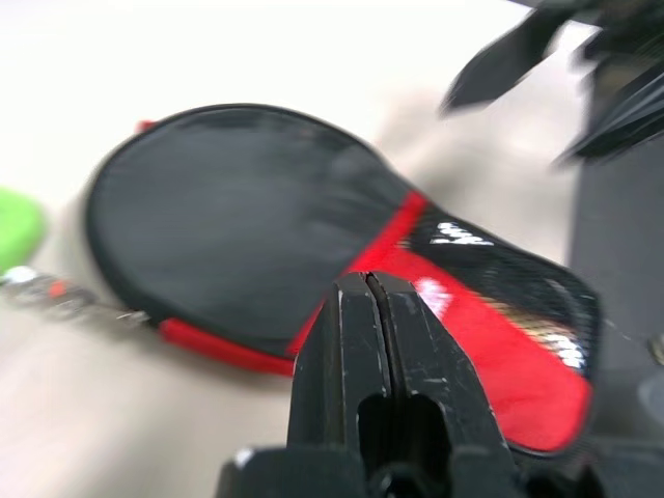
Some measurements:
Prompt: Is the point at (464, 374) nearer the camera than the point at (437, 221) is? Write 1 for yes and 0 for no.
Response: 1

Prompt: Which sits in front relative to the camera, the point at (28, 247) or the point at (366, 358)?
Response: point at (366, 358)

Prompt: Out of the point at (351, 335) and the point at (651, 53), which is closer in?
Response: point at (351, 335)

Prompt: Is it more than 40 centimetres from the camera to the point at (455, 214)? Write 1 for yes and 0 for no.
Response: 0

